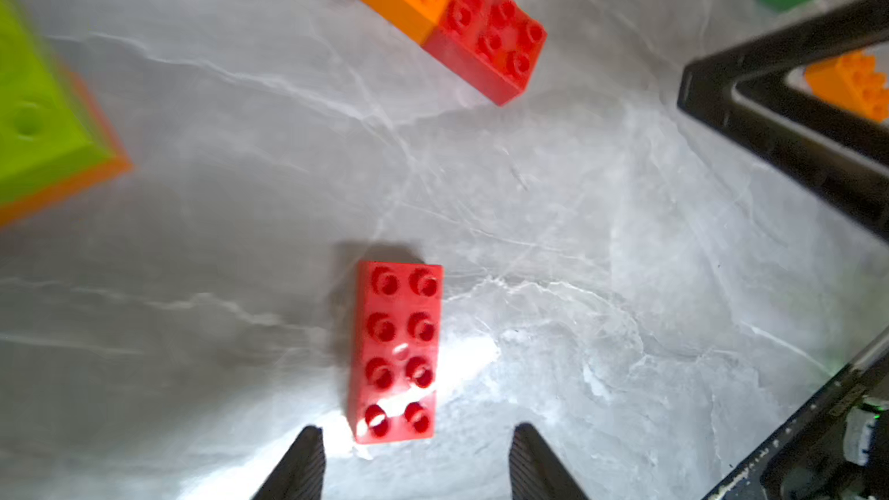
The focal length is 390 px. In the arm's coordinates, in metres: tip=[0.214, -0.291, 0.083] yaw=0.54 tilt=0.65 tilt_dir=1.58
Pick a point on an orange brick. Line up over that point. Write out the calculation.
Orange brick: at (850, 84)
Going straight down, the gripper lands at: (366, 385)
Offset right in the image ~ 0.345 m
Offset up in the image ~ 0.159 m
Image right, in the arm's axes = (cos(yaw), sin(yaw)) = (cos(0.54), sin(0.54)) = (0.858, 0.514)
Image up, in the arm's axes = (-sin(yaw), cos(yaw)) = (-0.514, 0.858)
Move = offset right * image right + offset up * image up = 0.345 * (0.858, 0.514) + 0.159 * (-0.514, 0.858) = (0.214, 0.314) m
Goal = tip + move = (0.214, -0.291) + (0.214, 0.314) = (0.428, 0.023) m
Length of the move = sqrt(0.214**2 + 0.314**2) = 0.380 m
Lined up to begin with (within 0.02 m)? 0.380 >= 0.02, so no
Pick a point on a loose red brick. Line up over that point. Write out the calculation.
Loose red brick: at (395, 351)
Going straight down, the gripper lands at: (366, 385)
Offset right in the image ~ 0.011 m
Offset up in the image ~ 0.011 m
Image right, in the arm's axes = (cos(yaw), sin(yaw)) = (cos(0.54), sin(0.54)) = (0.858, 0.514)
Image up, in the arm's axes = (-sin(yaw), cos(yaw)) = (-0.514, 0.858)
Move = offset right * image right + offset up * image up = 0.011 * (0.858, 0.514) + 0.011 * (-0.514, 0.858) = (0.004, 0.015) m
Goal = tip + move = (0.214, -0.291) + (0.004, 0.015) = (0.218, -0.276) m
Length of the move = sqrt(0.004**2 + 0.015**2) = 0.016 m
Lined up to begin with (within 0.02 m)? 0.016 < 0.02, so yes
